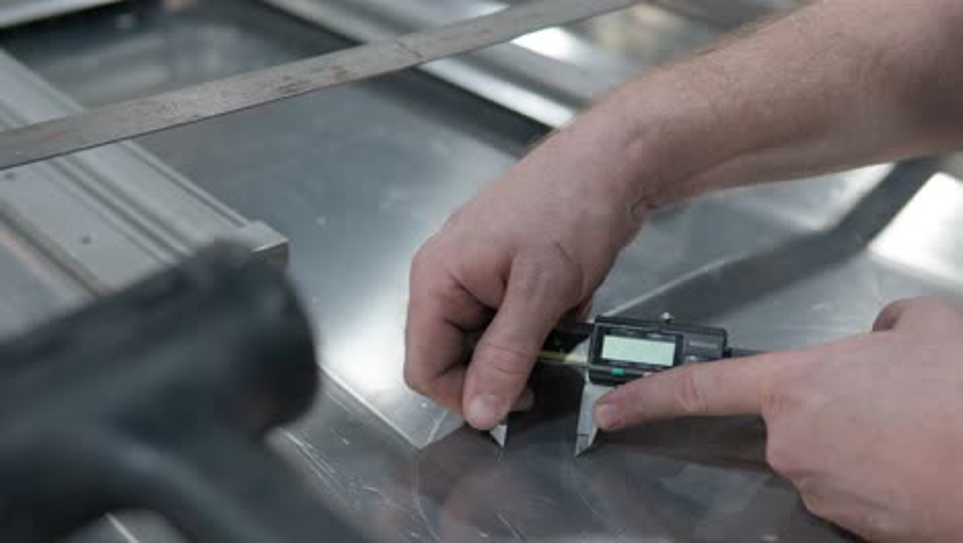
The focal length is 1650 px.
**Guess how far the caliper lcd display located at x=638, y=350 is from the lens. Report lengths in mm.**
780 mm.

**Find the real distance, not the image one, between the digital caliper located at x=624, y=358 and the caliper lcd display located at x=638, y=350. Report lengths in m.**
0.009 m.

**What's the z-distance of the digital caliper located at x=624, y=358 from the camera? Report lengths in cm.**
77.6 cm.

